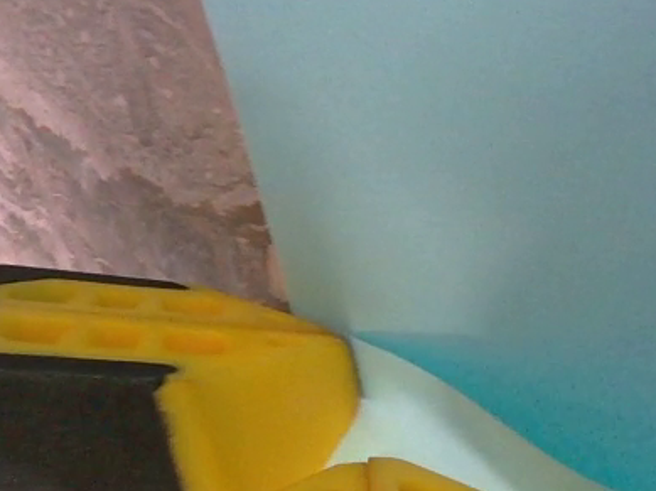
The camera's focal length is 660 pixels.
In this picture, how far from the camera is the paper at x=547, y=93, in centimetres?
7.3
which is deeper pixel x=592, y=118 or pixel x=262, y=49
pixel x=262, y=49
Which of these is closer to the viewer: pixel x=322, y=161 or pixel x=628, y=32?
pixel x=628, y=32
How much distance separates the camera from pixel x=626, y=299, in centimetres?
7.3
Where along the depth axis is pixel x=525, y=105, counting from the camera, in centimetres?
7.5
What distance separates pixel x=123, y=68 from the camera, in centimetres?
14.7
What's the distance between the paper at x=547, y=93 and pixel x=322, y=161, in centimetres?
4.2
